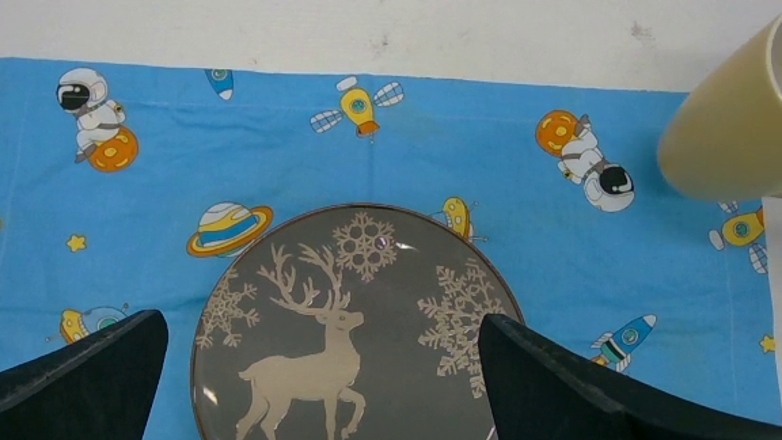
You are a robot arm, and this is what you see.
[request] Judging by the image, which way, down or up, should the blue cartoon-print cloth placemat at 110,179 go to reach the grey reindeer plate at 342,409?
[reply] down
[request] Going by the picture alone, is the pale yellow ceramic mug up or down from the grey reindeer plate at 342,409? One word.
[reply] up
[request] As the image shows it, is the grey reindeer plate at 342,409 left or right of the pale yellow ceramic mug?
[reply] left
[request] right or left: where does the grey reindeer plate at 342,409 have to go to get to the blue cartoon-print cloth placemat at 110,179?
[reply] left
